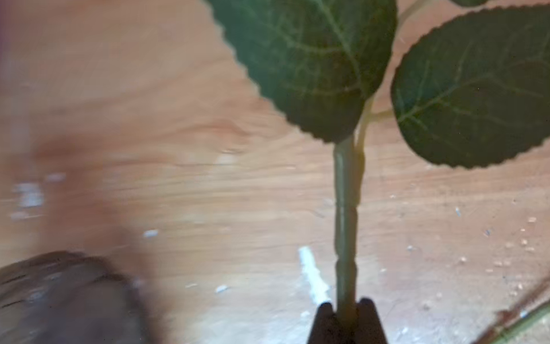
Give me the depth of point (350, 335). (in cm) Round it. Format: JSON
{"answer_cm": 9}
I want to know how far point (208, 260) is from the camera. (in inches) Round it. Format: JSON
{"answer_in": 8}
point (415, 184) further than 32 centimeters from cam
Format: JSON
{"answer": false}
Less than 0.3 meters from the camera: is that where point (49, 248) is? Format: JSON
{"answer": true}
